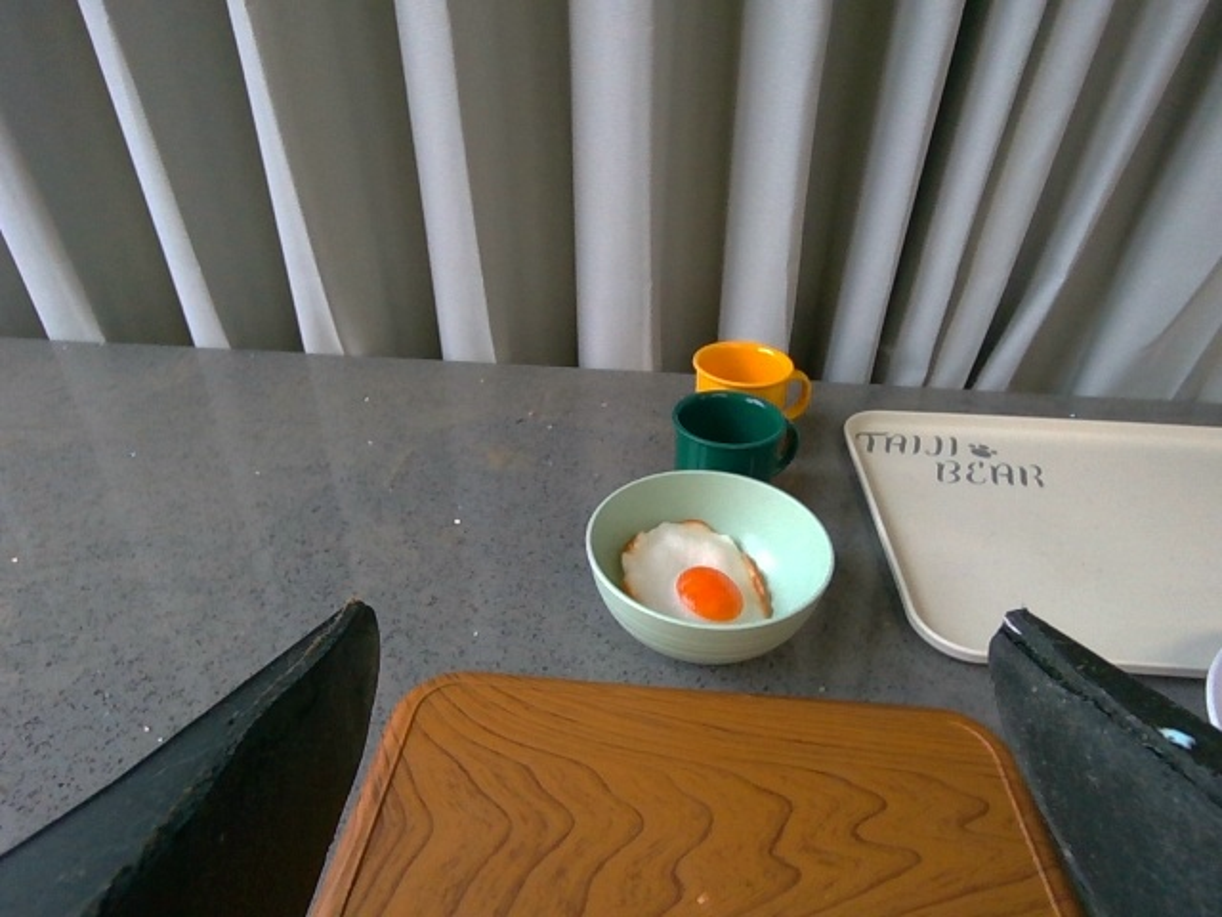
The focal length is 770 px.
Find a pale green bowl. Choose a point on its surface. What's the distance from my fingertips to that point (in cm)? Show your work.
Where the fingertips would meet: at (676, 630), depth ≈ 10.2 cm
Pale green bowl: at (783, 535), depth ≈ 43.6 cm
Ahead = object depth − fingertip depth = 43.6 − 10.2 = 33.4 cm
Right of the fingertips ≈ 9.1 cm
Down from the fingertips ≈ 1.7 cm
Distance = √(ahead² + right² + down²) = √(33.4² + 9.1² + 1.7²) = 34.7 cm
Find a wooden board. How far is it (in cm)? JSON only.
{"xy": [520, 793], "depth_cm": 32.4}
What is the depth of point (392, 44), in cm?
59.2
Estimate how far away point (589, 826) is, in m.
0.312
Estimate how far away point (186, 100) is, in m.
0.616
